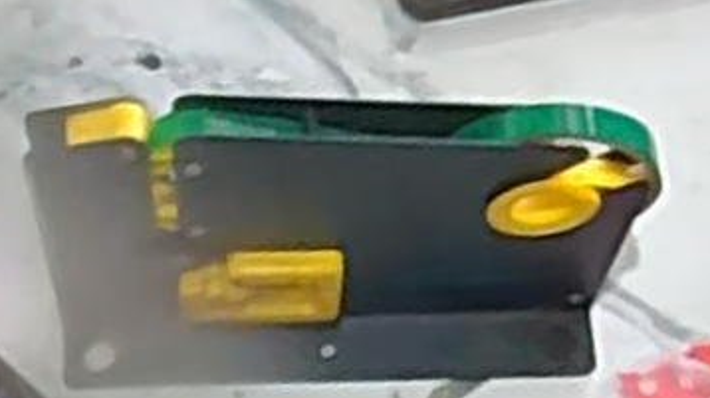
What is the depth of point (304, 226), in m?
0.55
